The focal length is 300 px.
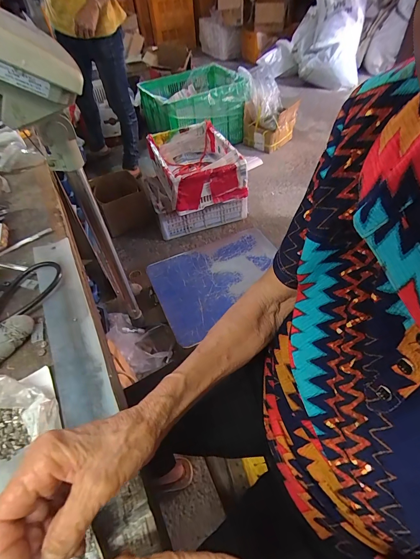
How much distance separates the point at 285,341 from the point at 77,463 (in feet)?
0.71

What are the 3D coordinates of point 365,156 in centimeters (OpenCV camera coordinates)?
(11.4, -9.1, 21.9)

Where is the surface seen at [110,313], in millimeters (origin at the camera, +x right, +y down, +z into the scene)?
(-394, 134, 1181)

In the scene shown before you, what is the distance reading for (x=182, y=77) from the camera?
6.060 feet

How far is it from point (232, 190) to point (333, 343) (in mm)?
1120

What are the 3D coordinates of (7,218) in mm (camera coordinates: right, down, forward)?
(-368, -111, 540)

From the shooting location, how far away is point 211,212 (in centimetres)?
142.4

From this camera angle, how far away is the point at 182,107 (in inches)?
62.44

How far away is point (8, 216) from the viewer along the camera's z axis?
544 mm

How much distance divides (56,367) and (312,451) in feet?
0.94

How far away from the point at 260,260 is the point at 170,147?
0.76 meters

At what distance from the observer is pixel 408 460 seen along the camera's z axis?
215 mm

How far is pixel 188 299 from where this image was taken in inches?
42.03

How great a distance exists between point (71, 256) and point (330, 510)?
44.9 cm

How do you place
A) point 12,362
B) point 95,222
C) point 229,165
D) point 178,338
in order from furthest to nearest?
point 229,165 > point 178,338 > point 95,222 > point 12,362

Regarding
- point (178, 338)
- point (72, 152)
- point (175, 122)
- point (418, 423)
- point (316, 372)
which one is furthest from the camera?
point (175, 122)

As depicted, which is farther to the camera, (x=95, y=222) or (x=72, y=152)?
(x=95, y=222)

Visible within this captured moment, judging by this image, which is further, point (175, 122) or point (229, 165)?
point (175, 122)

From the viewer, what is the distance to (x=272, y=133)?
1.82 meters

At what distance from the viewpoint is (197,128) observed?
1431 mm

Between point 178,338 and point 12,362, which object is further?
point 178,338

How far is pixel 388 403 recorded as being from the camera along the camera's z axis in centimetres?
23.2

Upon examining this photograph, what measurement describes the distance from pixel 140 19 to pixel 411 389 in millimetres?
2271
